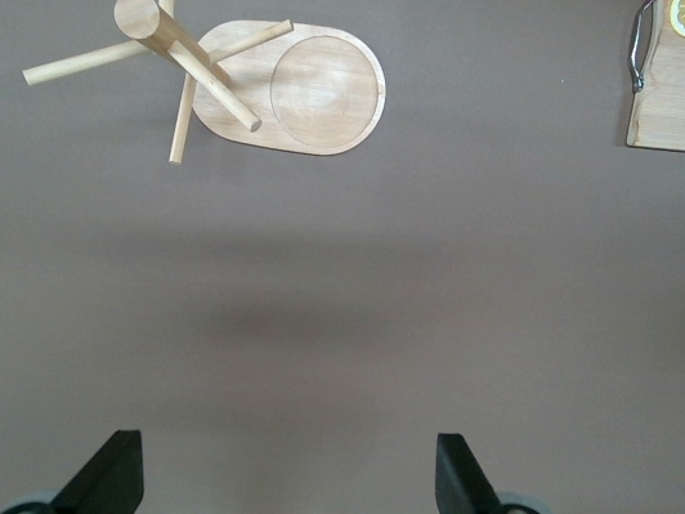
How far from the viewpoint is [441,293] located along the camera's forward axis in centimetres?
62.1

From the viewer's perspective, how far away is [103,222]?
563 mm

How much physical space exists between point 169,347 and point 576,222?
0.520 meters

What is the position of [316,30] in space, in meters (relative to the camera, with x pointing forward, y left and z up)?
(0.531, 0.029, 0.244)

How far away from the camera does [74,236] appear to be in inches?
22.16

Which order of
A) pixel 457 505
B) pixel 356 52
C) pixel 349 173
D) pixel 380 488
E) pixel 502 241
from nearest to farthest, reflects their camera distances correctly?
pixel 457 505 < pixel 356 52 < pixel 349 173 < pixel 502 241 < pixel 380 488

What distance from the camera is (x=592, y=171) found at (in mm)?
604

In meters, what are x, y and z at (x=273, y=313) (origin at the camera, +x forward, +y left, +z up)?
(0.608, 0.085, -0.069)

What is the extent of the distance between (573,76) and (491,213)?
7.03 inches

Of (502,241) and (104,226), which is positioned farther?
(502,241)

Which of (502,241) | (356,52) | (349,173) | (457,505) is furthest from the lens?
(502,241)

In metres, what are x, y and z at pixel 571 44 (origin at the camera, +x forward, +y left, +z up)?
(0.566, -0.257, 0.240)

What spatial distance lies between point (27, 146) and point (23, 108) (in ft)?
0.131

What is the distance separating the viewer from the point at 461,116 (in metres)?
0.573

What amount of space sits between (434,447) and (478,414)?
0.242 feet

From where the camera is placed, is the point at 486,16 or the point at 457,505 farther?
the point at 486,16

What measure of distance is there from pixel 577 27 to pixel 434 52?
164mm

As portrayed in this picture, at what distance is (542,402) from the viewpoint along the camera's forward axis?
672 mm

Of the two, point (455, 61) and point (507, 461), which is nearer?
point (455, 61)

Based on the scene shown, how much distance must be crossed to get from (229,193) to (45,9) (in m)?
0.269

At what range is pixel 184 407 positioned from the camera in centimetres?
62.6

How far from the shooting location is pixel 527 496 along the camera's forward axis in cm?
70.5

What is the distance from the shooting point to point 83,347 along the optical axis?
59.5 cm
